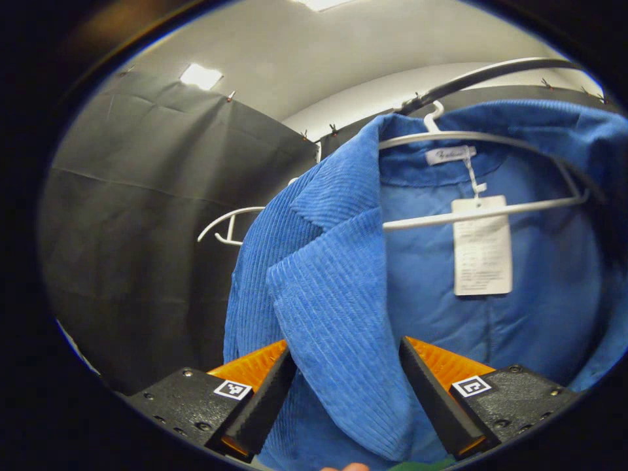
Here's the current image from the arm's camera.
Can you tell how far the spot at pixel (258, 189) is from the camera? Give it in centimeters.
83.4 centimeters.
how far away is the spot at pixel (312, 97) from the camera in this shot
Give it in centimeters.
209.1 centimeters.
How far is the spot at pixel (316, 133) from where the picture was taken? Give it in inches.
49.5 inches.
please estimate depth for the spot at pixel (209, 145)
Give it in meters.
0.684 meters.
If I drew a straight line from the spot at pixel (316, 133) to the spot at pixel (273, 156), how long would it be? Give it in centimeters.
52.8 centimeters.
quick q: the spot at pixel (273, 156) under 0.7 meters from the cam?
No.
